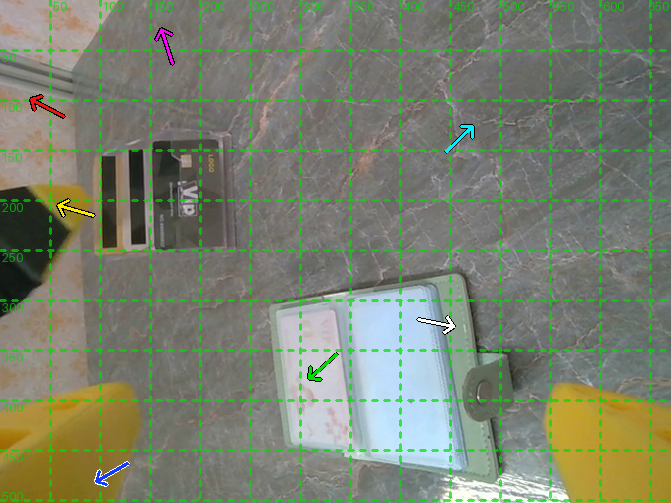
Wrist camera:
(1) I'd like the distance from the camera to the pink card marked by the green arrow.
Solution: 27.5 cm
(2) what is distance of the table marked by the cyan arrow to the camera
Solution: 21.3 cm
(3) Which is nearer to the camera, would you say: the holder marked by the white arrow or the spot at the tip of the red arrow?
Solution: the holder marked by the white arrow
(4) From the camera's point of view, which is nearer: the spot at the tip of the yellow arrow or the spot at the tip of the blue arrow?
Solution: the spot at the tip of the blue arrow
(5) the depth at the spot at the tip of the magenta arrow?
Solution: 44.7 cm
